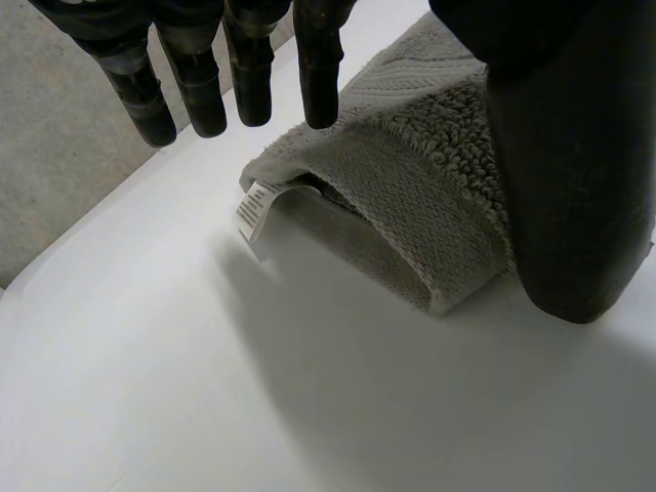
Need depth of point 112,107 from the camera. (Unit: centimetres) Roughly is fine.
56 cm.
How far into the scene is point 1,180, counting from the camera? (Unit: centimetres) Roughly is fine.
Point 1,180 sits about 53 cm away.
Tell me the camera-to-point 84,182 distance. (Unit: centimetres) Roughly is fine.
Approximately 57 cm.
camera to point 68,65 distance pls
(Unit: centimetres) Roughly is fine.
About 52 cm from the camera.
